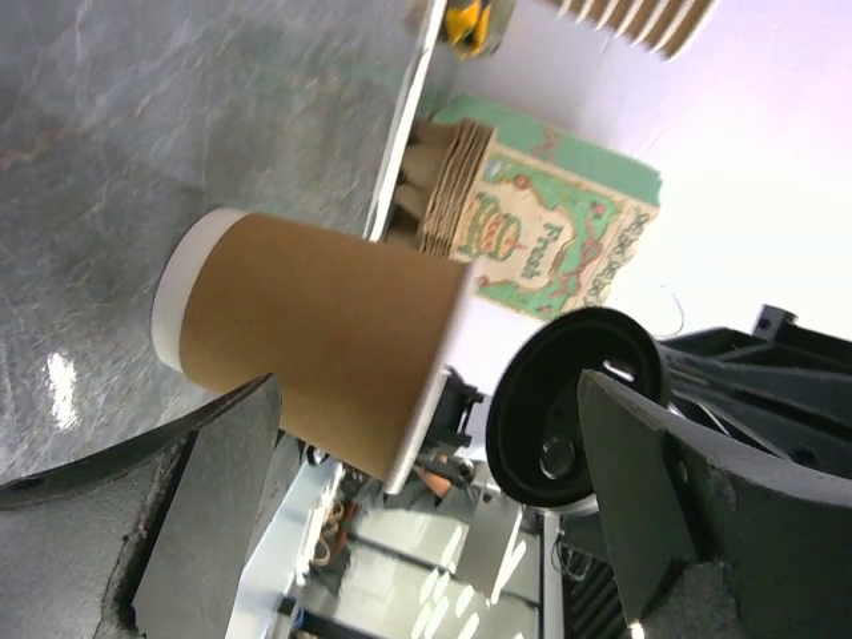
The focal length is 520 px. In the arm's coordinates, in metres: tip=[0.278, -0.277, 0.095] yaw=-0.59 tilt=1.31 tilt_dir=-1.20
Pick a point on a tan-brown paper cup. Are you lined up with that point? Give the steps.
Tan-brown paper cup: pixel (350, 318)
Spot straight below the gripper: (283, 339)
Offset right in the picture ~ 0.012 m
Offset up in the picture ~ -0.002 m
Picture right, in the arm's axes = (cos(yaw), sin(yaw)) = (cos(-0.59), sin(-0.59)) = (0.831, -0.556)
Picture up, in the arm's axes = (-sin(yaw), cos(yaw)) = (0.556, 0.831)
Move = offset right * picture right + offset up * picture up = 0.012 * (0.831, -0.556) + (-0.002) * (0.556, 0.831) = (0.009, -0.008) m
New position = tip + move = (0.278, -0.277) + (0.009, -0.008) = (0.287, -0.285) m
Distance to move = sqrt(0.009**2 + (-0.008)**2) = 0.012 m
Lined up (within 0.02 m)? 0.012 < 0.02, so yes
